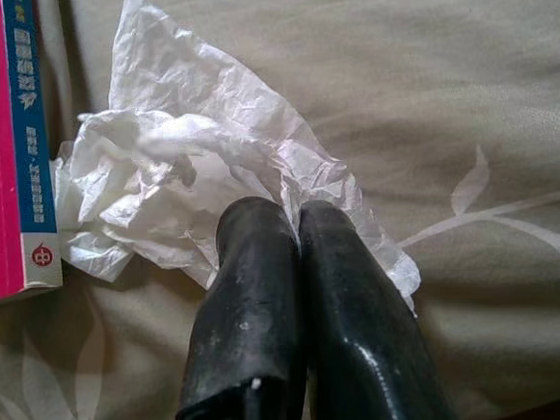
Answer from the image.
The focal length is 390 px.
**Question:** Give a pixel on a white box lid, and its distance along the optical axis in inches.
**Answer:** I don't see any white box lid in this image.

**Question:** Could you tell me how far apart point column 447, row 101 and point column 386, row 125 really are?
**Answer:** They're about 0.8 inches apart.

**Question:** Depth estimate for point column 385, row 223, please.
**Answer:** 4.7 inches, roughly.

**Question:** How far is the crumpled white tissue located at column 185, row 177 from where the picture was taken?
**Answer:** 4.7 inches, roughly.

